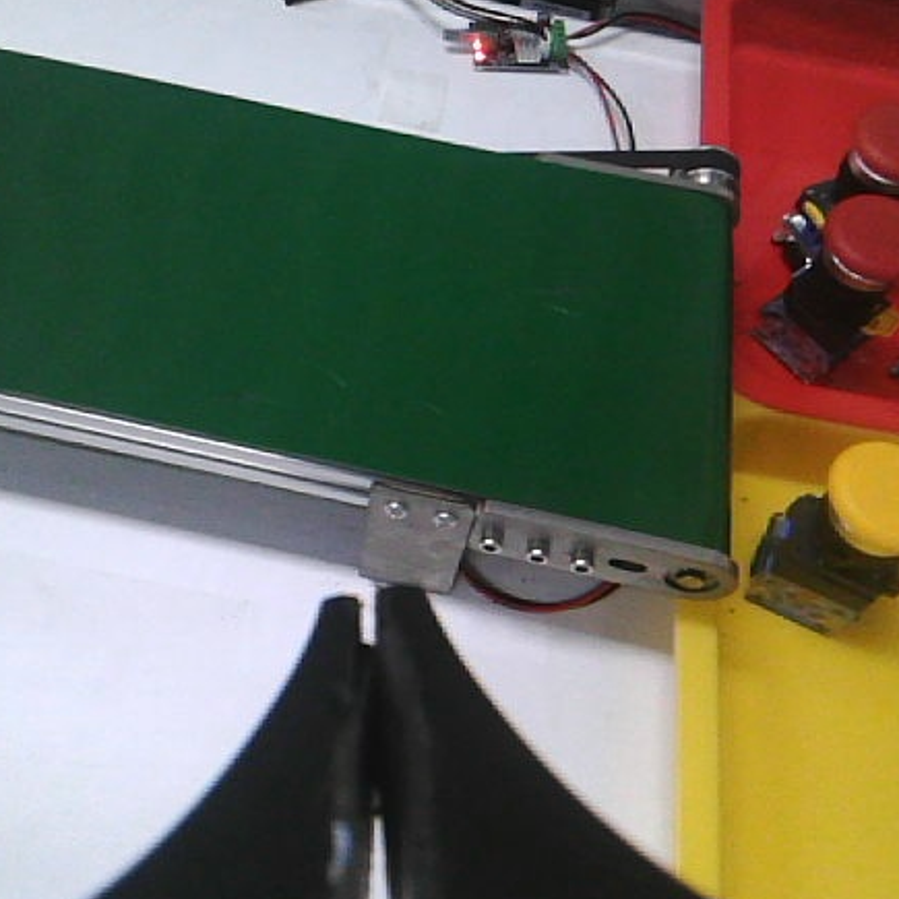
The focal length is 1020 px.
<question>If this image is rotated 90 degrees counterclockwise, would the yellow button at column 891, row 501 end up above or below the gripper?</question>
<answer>above</answer>
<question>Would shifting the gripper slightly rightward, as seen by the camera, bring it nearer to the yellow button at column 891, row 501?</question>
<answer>yes</answer>
